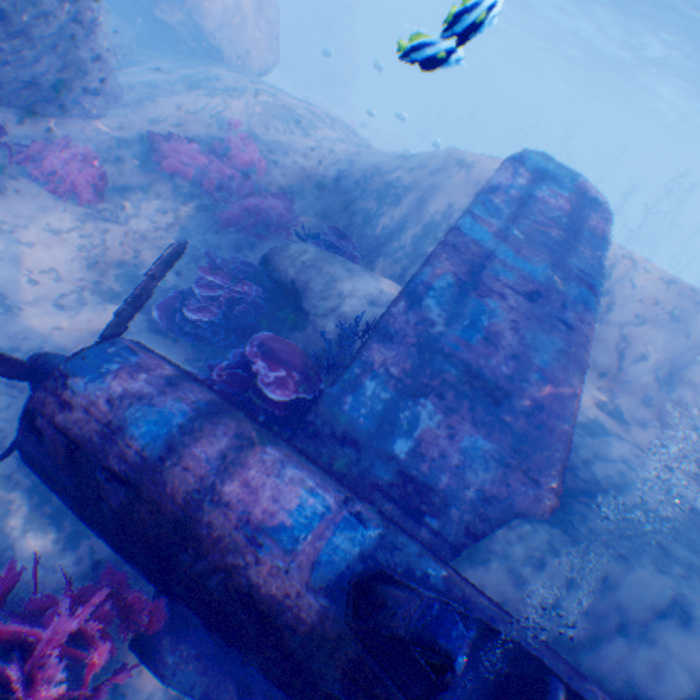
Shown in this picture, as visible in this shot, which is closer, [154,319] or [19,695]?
[19,695]

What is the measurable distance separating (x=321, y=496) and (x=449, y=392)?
7.51ft

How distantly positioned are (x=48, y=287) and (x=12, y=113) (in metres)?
4.81

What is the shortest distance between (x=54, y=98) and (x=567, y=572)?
11.5 meters

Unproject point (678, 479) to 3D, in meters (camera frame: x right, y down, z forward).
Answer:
(3.80, 1.46, 6.31)

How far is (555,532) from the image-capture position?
5345 mm

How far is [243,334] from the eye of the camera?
26.3 feet

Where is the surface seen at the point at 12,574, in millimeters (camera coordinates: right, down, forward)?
(-2398, 1561, 4176)

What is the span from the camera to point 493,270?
267 inches

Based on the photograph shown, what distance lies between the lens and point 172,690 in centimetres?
453

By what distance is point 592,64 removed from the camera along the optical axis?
136 feet

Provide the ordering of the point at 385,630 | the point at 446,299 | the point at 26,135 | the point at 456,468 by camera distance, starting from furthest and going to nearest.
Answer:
the point at 26,135 > the point at 446,299 > the point at 456,468 > the point at 385,630

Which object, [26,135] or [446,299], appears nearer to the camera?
[446,299]

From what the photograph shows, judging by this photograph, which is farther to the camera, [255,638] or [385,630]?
[255,638]

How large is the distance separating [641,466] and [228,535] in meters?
4.83

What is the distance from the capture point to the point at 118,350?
482 centimetres

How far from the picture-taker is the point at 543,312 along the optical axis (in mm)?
6604

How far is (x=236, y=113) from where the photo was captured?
12393 millimetres

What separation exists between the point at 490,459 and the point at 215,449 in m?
2.90

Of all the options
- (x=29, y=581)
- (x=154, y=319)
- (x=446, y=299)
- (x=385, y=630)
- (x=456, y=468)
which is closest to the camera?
(x=385, y=630)

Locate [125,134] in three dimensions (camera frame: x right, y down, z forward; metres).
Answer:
(-4.73, -4.61, 11.11)

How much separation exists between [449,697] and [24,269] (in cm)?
686

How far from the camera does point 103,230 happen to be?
28.9 feet
